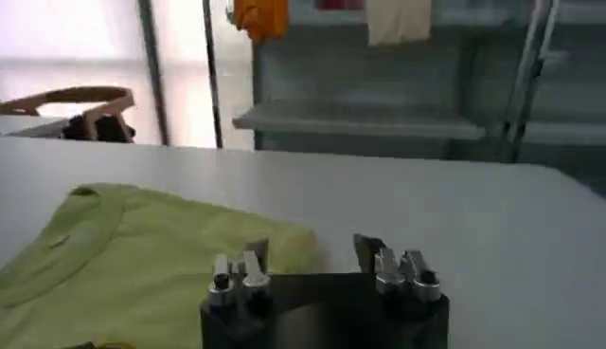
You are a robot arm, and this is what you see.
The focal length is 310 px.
What's the distance between point [61, 200] and point [544, 79] in inches? -> About 64in.
camera distance: point [558, 22] less than point [223, 126]? Write 1 for yes and 0 for no. -> 1
How far is point [470, 244] from where the picture was taken in inches? -> About 13in.
Is point [362, 81] or is point [589, 128] the farther one from the camera? -> Point [362, 81].
